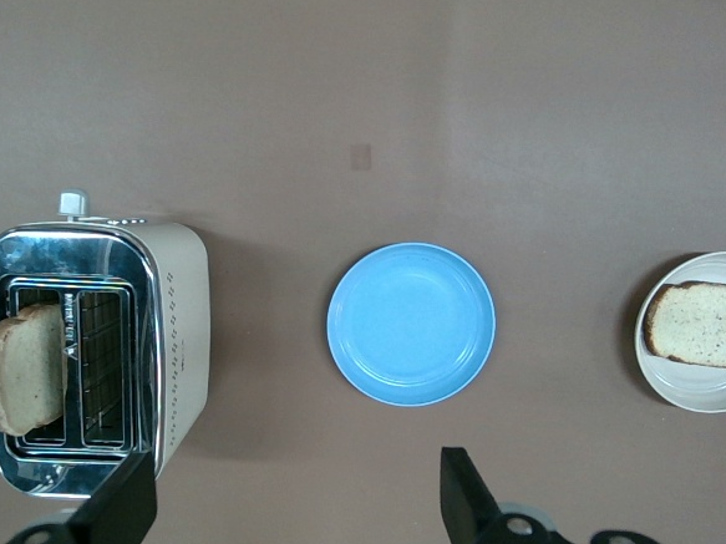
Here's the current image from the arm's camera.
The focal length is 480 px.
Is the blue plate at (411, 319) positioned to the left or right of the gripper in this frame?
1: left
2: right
2

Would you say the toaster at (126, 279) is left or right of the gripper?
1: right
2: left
2

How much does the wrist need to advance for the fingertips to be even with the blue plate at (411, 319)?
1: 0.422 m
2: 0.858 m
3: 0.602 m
1

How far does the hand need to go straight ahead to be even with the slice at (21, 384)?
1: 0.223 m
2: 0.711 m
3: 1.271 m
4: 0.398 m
1

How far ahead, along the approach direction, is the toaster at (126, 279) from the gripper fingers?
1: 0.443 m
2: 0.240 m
2

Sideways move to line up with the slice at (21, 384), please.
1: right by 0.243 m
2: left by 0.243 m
2

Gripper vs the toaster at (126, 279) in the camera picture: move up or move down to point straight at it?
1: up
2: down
1

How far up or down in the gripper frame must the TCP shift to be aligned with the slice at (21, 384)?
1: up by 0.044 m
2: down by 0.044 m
2

